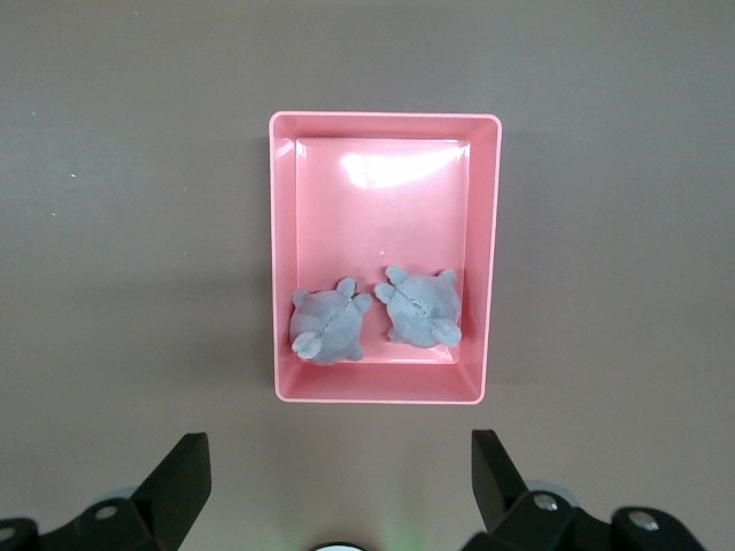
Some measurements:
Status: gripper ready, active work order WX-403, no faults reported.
How far is the pink bin at (x=386, y=258) from where the picture was taken? Answer in mm. No need to be exact. Answer in JSON.

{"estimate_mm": 584}

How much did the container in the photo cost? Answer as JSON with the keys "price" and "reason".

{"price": null, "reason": "The photo can't show what the container cost."}

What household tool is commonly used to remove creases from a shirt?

An iron is commonly used to remove creases from a shirt.

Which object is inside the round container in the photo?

The container isn't round; it is rectangular, and it holds two plush toys.

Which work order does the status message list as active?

The active work order is WX-403.

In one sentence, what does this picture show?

Two small blue-grey plush toys lie in a pink rectangular tray on a plain grey surface, with black gripper fingers at the bottom edge.

Which is nearer to the camera, would you say: point (x=332, y=102) or point (x=26, y=443)? Answer in JSON.

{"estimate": "point (x=332, y=102)"}

